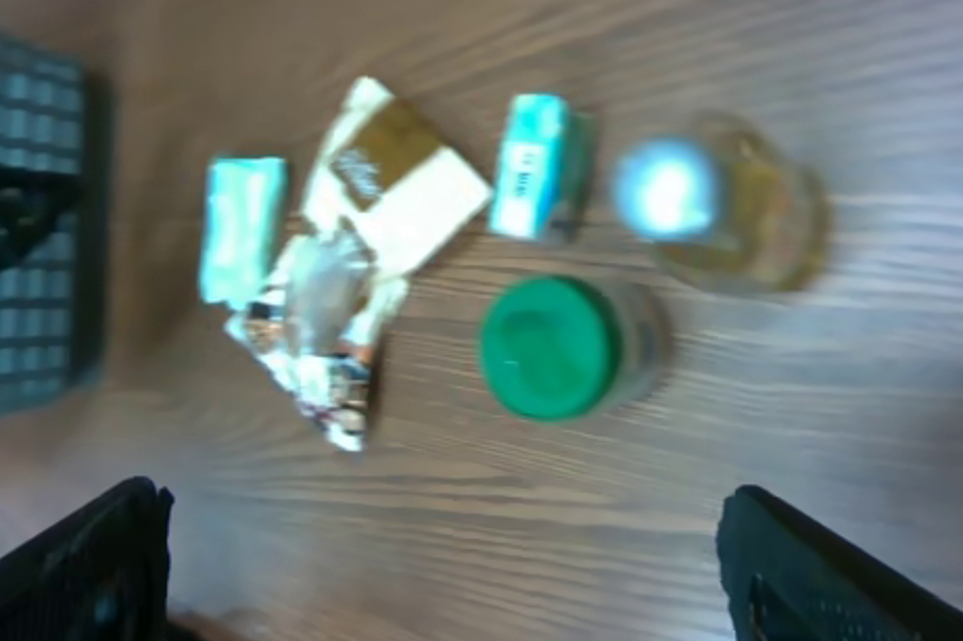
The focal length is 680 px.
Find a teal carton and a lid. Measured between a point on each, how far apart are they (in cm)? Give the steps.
Teal carton: pixel (548, 132), depth: about 34.8 cm
Lid: pixel (548, 343), depth: about 30.2 cm
Gap across the image: about 10.3 cm
Depth gap = 34.8 - 30.2 = 4.6 cm
Distance = sqrt(gap across the image^2 + depth gap^2) = sqrt(10.3^2 + 4.6^2) = 11.3 cm
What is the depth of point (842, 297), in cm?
30.9
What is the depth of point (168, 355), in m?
0.626
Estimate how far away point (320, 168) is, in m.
0.473
